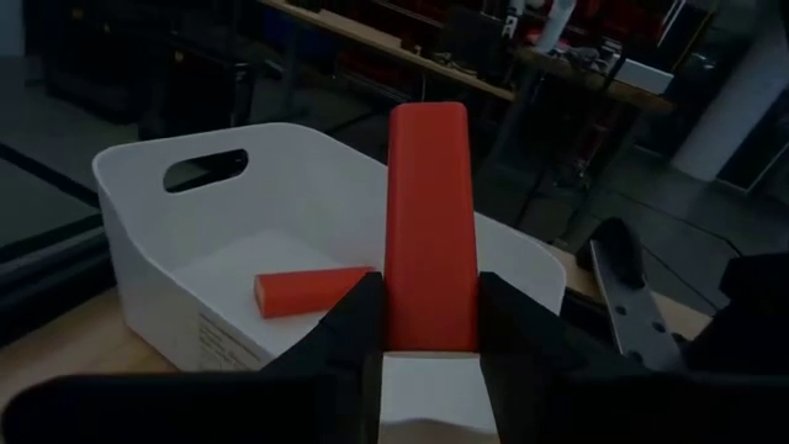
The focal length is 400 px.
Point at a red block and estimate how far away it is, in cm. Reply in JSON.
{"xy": [429, 222], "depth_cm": 10.7}
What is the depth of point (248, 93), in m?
1.87
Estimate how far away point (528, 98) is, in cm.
204.5
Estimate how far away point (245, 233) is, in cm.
25.6
